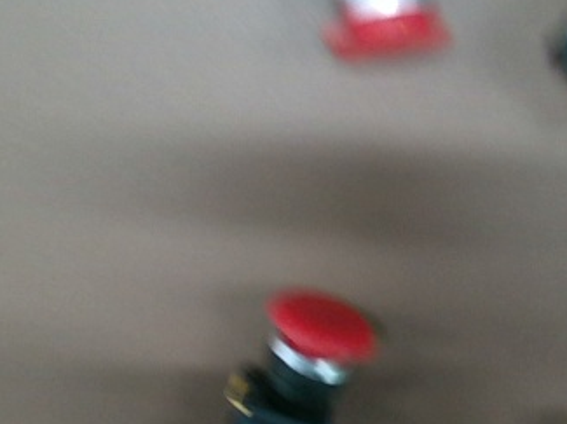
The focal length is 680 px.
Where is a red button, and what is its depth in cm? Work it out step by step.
Position in the image: (321, 325)
Opposite edges: (271, 318), (374, 334)
Size in pixels = √((374 − 271)² + (334 − 318)²) = 104 px
Actual size ≈ 3.9 cm
Distance = focal length × actual size ÷ size in pixels = 680 × 3.9 ÷ 104 = 25.5 cm
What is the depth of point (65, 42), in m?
0.231
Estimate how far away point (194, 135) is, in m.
0.240
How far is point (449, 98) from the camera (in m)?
0.235
